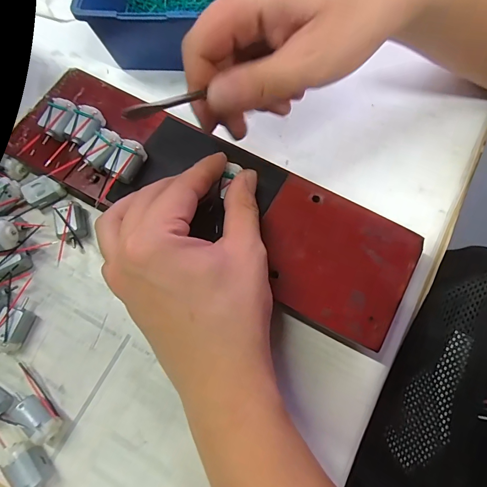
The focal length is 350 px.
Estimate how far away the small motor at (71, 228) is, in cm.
25.1
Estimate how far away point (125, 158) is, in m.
0.229
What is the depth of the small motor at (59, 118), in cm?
24.9
